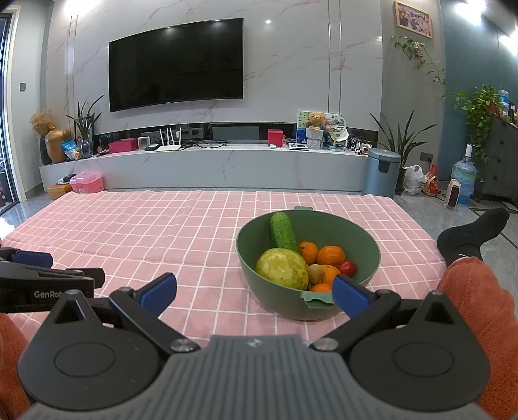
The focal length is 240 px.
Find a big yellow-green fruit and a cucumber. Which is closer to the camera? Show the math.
Big yellow-green fruit: at (283, 267), depth ≈ 25.4 cm
Cucumber: at (283, 234), depth ≈ 34.4 cm
Comparison: 25.4 < 34.4
Closer: big yellow-green fruit
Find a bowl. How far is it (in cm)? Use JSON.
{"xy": [319, 228], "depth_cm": 39.3}
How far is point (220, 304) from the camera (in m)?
0.315
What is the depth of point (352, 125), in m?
1.854
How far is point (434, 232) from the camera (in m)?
1.274
